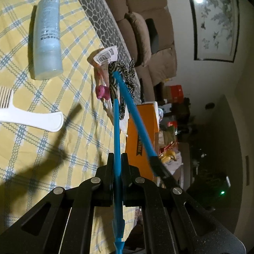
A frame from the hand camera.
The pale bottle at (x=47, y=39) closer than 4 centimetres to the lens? No
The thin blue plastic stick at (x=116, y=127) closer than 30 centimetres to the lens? Yes
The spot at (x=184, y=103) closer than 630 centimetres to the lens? Yes
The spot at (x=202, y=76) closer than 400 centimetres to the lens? Yes
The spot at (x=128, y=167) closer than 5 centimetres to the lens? No
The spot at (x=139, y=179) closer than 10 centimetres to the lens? Yes
